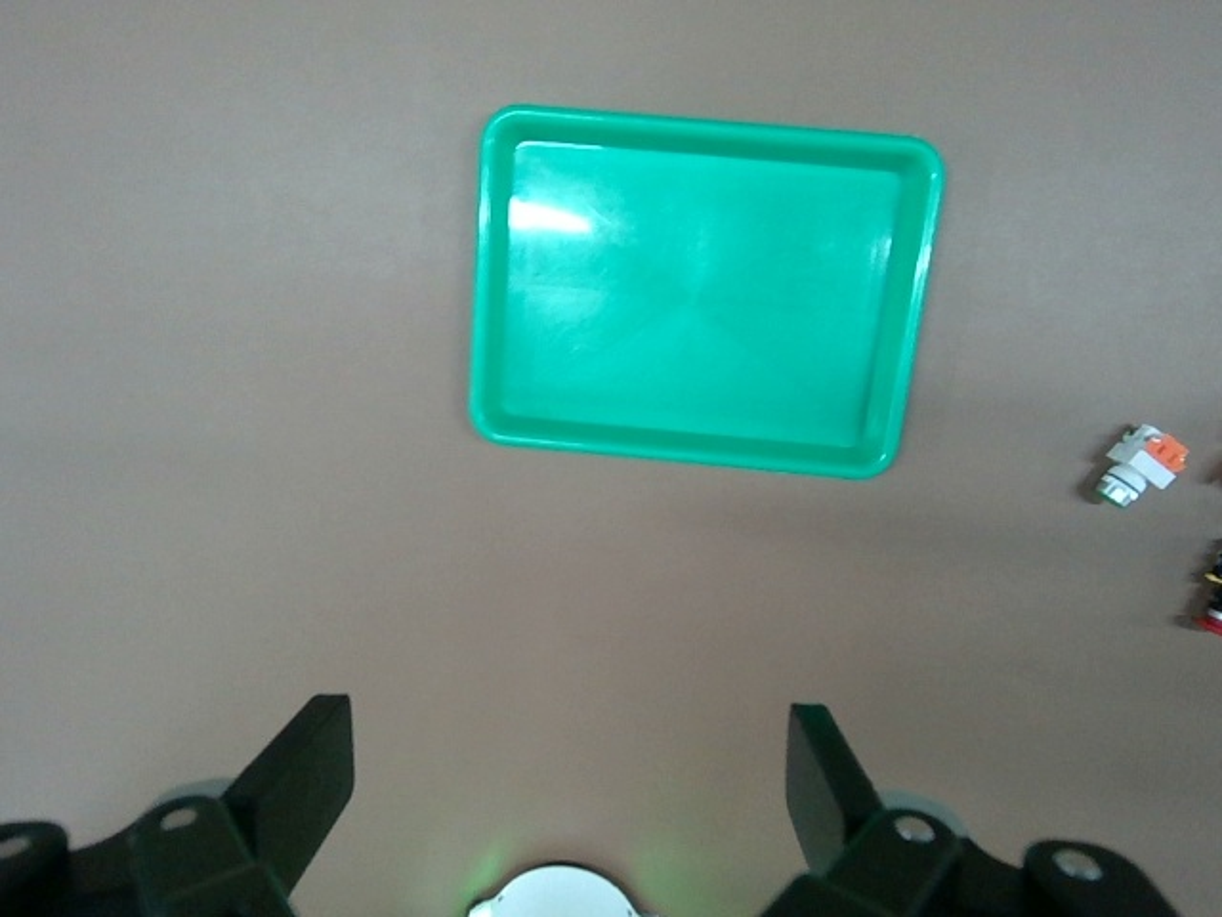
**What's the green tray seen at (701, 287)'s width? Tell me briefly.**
Looks like 0.337 m.

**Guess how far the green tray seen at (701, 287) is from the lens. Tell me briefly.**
Close to 0.578 m.

